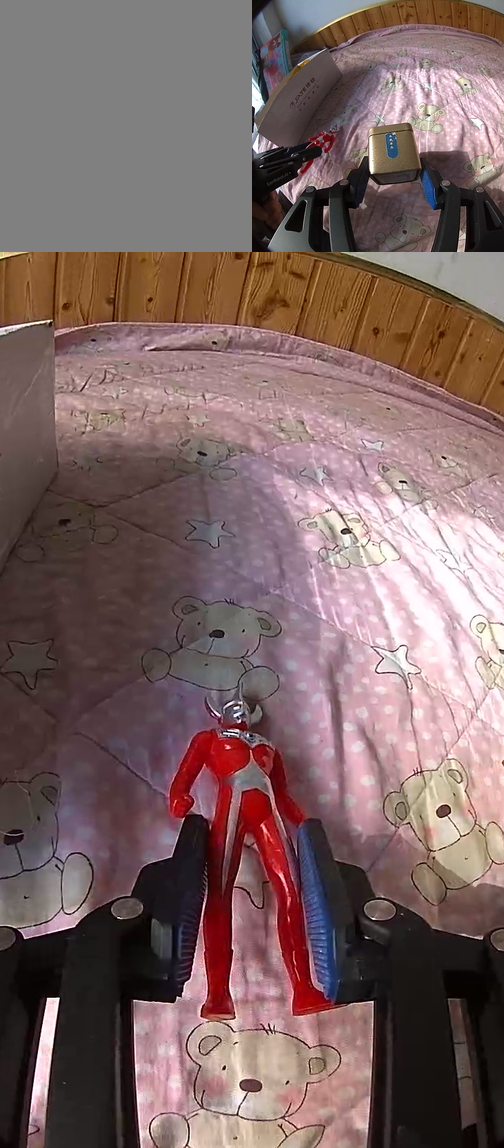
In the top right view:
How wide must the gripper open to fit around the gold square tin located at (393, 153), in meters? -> About 0.045 m.
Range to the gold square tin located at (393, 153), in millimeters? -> About 102 mm.
